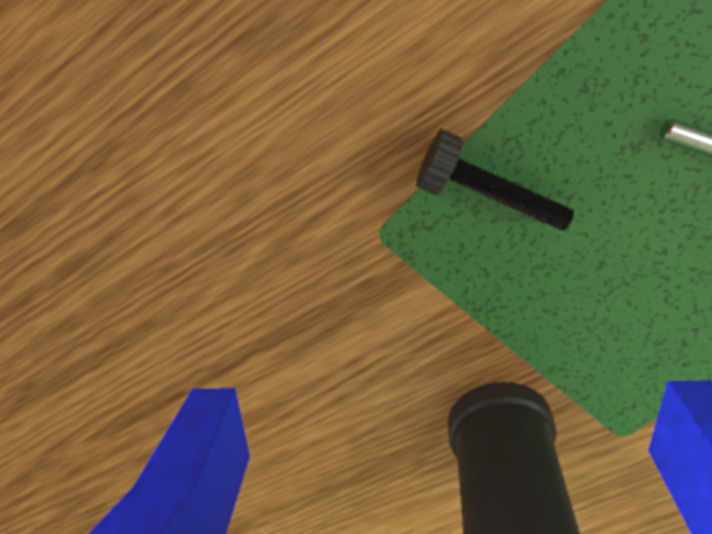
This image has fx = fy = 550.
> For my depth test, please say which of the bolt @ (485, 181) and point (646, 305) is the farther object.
Point (646, 305)
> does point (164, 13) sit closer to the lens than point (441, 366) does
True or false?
True
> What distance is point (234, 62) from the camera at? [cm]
34.5 cm
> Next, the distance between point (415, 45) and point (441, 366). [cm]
24.1 cm
